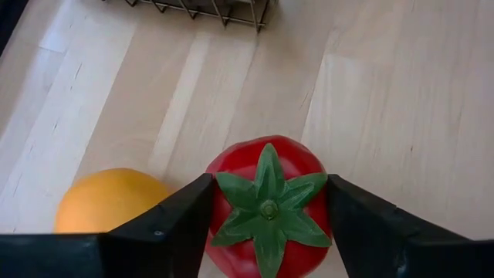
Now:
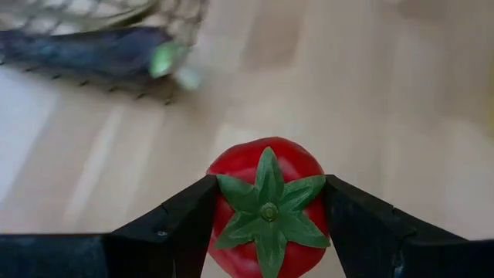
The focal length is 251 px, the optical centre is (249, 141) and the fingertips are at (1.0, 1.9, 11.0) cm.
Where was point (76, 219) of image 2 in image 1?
[164, 166]
